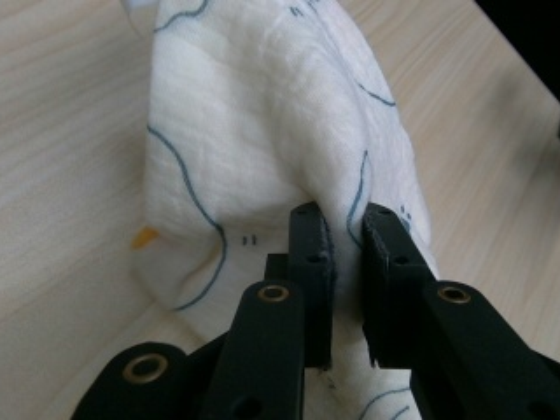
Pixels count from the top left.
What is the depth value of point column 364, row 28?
25.1 cm
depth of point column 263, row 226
9.6 cm
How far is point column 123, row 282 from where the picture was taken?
14.7 cm
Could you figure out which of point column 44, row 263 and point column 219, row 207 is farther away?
point column 44, row 263
